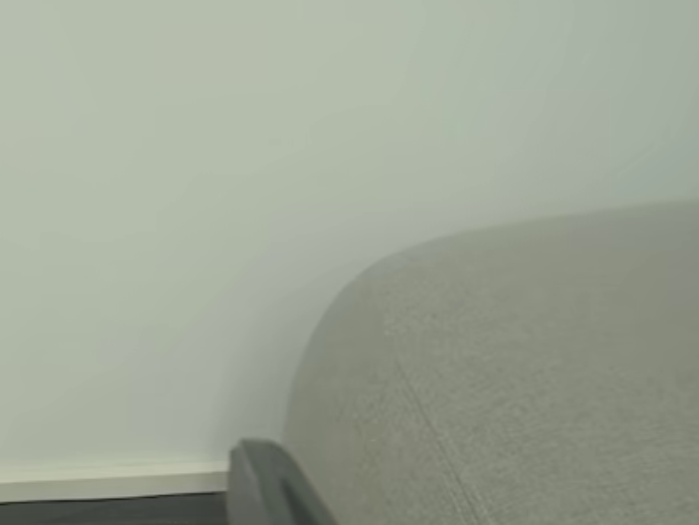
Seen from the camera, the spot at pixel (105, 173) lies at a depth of 63.0 cm.
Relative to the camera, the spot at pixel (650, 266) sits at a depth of 47.1 cm.
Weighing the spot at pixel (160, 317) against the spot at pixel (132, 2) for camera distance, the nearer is the spot at pixel (132, 2).
